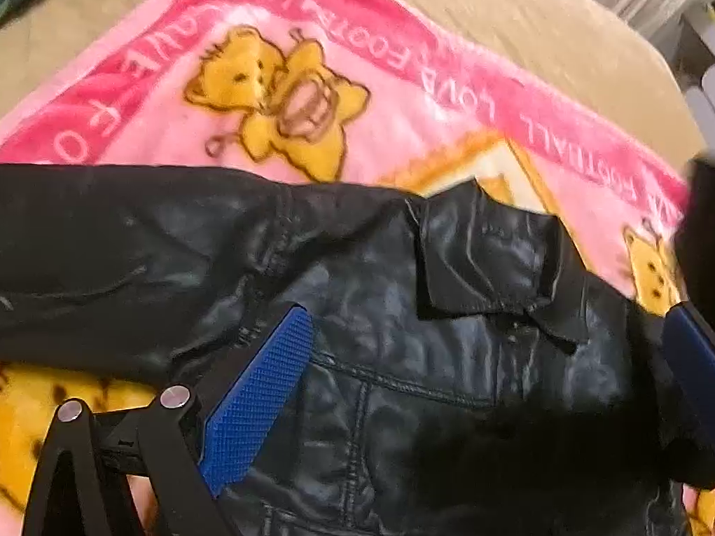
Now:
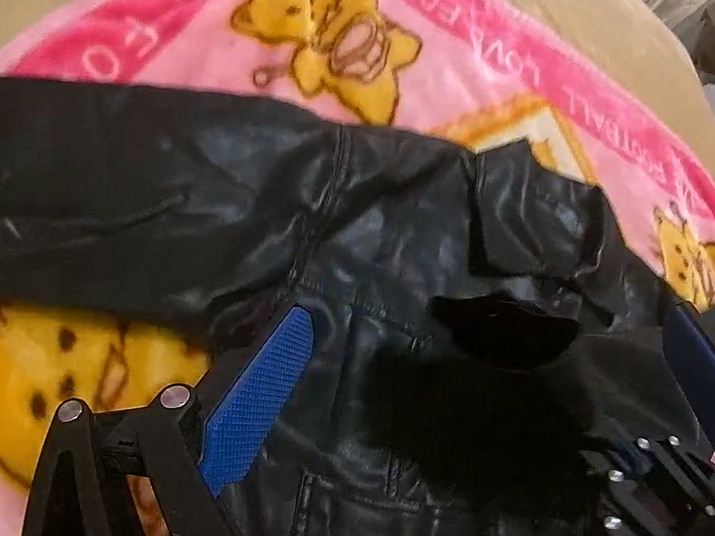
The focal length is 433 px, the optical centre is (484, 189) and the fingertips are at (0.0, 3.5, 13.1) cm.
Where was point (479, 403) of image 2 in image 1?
[430, 439]
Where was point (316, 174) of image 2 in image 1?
[260, 238]
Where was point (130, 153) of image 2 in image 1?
[99, 229]
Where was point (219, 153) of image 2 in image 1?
[174, 225]
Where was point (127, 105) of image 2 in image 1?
[93, 185]
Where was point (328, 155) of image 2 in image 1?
[271, 220]
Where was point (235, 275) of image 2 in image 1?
[193, 336]
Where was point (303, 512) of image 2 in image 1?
out of view
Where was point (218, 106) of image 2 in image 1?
[171, 181]
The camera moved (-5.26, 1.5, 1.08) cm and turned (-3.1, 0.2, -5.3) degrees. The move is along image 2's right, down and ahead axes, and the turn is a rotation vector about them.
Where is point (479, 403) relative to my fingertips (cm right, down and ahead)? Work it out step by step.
Same point in image 1: (430, 439)
Lens distortion: too large to triangulate
Estimated depth ~ 27.4 cm
Right of the camera ~ -0.4 cm
Down from the camera ~ 14.8 cm
Offset = (right, down, depth) - fingertips = (-0.4, 14.8, 27.4) - (0.0, 3.5, 13.1) = (-0.4, 11.3, 14.3) cm
Between the fingers? no
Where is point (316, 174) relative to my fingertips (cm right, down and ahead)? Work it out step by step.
Same point in image 1: (260, 238)
Lens distortion: too large to triangulate
Estimated depth ~ 26.9 cm
Right of the camera ~ -11.1 cm
Down from the camera ~ -1.0 cm
Offset = (right, down, depth) - fingertips = (-11.1, -1.0, 26.9) - (0.0, 3.5, 13.1) = (-11.1, -4.5, 13.8) cm
Between the fingers? no
